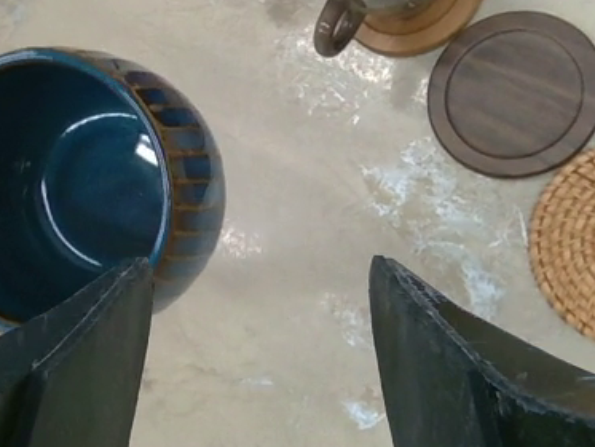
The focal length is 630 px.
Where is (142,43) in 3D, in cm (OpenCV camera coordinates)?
(-11.2, -13.0, 44.2)

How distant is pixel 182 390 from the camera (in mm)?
424

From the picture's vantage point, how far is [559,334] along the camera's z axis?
0.332 meters

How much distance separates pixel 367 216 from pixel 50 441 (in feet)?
1.002

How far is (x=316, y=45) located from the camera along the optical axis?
309 millimetres

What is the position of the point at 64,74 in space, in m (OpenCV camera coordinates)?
(-0.066, -0.042, 0.173)

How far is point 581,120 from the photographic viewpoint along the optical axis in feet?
1.059

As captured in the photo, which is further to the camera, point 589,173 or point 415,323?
point 589,173

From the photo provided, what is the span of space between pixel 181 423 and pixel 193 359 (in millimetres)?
45

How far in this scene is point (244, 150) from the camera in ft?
1.337

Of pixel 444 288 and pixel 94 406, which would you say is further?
pixel 444 288

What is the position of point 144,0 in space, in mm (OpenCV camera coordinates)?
(-111, -161, 442)

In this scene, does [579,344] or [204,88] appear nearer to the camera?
[579,344]

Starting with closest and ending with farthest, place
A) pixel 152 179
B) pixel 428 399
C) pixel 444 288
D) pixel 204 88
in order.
pixel 428 399
pixel 152 179
pixel 444 288
pixel 204 88

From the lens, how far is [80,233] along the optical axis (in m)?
0.198

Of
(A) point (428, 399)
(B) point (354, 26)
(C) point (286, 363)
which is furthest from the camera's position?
(C) point (286, 363)

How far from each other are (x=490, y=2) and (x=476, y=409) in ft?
1.047

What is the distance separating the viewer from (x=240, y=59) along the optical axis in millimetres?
410

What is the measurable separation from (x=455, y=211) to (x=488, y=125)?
5.0 centimetres

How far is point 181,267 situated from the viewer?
0.552 feet

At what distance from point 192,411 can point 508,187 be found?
246 millimetres

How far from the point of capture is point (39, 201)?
0.195 metres

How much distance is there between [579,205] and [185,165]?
23.6 centimetres
